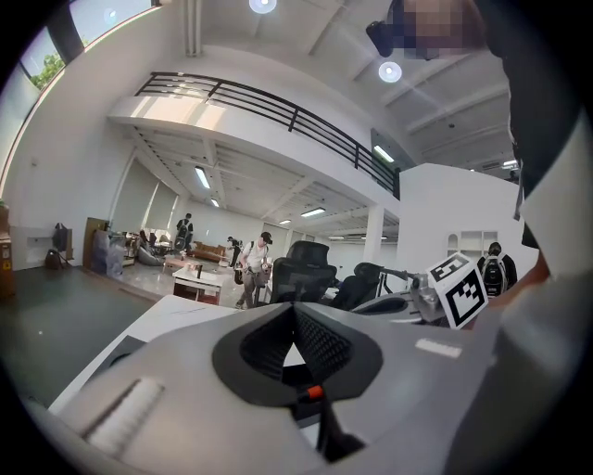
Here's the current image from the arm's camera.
(1) Give me the depth of point [214, 173]. Report lengths in m.
Solution: 3.23 metres.
(2) Give me the depth of point [263, 182]. Report lengths in m.
Solution: 3.37 metres.
(3) Judging by depth only, is point [330, 268] nearer to the viewer than point [169, 203]? Reply YES or NO.
Solution: YES.
(4) What's the depth to point [208, 205] in m?
Solution: 5.01 metres.
(5) Compare the depth of point [235, 235] and point [379, 237]. Which is farther?
Solution: Point [235, 235].
(6) Compute the norm of the vector from point [263, 182] to point [208, 205]. Report lengths in m.
Solution: 3.09 metres.
